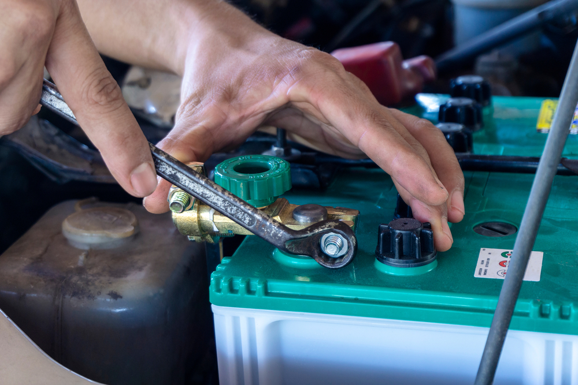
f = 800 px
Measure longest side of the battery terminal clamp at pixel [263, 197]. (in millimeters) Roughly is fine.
82
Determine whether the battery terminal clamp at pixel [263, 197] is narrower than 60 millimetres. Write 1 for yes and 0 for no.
1
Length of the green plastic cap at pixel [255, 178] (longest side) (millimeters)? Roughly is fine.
33
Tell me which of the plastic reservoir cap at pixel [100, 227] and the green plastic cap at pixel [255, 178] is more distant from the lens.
plastic reservoir cap
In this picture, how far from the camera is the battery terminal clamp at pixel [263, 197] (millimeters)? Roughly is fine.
345
